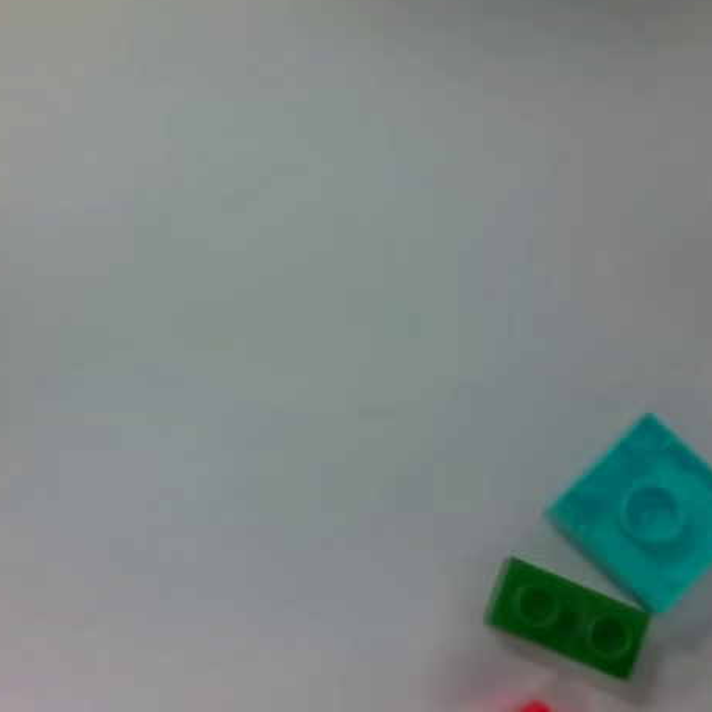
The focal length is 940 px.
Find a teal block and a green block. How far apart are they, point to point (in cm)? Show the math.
Teal block: at (642, 510), depth ≈ 21.5 cm
Green block: at (564, 620), depth ≈ 21.0 cm
Gap across the image ≈ 3.0 cm
Depth gap = 21.5 − 21.0 = 0.5 cm
Straight-line distance = √(gap across the image² + depth gap²) = √(3.0² + 0.5²) = 3.0 cm
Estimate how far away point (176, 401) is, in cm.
24.1
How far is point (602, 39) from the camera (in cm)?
25.2
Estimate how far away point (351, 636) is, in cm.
22.3
